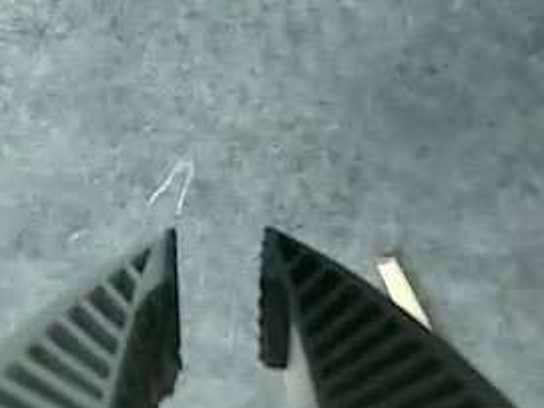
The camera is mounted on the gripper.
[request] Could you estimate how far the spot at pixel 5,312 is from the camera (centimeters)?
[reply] The spot at pixel 5,312 sits about 20.7 cm away.
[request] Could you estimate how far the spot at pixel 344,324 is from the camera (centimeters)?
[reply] The spot at pixel 344,324 sits about 11.2 cm away.
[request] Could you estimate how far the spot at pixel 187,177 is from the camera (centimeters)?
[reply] The spot at pixel 187,177 sits about 20.1 cm away.
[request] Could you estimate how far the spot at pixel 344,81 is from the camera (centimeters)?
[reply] The spot at pixel 344,81 sits about 19.7 cm away.
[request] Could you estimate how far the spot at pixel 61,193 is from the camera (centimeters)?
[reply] The spot at pixel 61,193 sits about 20.1 cm away.
